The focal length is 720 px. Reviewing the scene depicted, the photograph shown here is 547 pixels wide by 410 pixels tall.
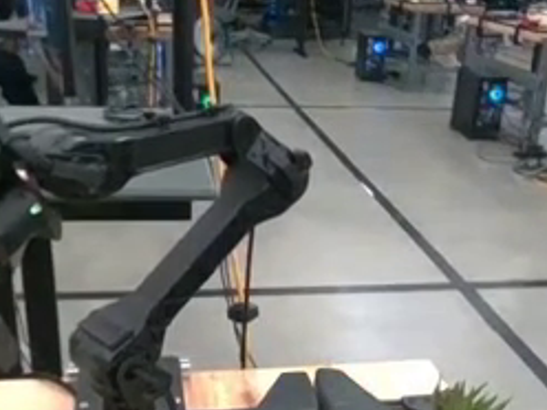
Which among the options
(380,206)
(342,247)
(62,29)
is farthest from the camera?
(380,206)

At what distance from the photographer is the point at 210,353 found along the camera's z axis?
8.247 ft

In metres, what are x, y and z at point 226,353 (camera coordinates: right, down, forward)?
(-0.171, 0.536, 2.518)

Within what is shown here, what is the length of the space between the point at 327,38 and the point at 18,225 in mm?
6775

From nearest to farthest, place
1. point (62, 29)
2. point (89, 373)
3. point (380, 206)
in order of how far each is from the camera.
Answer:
1. point (89, 373)
2. point (62, 29)
3. point (380, 206)

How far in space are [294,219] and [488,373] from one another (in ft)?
5.203

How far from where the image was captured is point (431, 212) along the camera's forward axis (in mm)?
4050

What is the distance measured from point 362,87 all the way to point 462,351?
4.633 metres

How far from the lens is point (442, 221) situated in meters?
3.912

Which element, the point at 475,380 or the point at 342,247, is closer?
the point at 475,380

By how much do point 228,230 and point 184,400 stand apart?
19.9 centimetres

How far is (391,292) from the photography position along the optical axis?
10.151 feet

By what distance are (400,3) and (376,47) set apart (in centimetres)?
59.7

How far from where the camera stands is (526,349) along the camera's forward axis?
2700 mm

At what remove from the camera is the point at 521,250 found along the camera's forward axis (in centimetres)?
360.1

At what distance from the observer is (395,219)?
155.02 inches

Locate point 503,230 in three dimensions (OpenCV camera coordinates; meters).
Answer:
(1.218, 0.144, 3.847)

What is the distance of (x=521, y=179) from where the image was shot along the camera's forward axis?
468.7cm

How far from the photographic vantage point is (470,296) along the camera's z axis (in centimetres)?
310.5

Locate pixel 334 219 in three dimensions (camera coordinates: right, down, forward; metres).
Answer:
(0.323, 0.087, 3.892)

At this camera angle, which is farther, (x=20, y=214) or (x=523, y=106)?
(x=523, y=106)

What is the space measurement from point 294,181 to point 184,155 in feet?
0.436
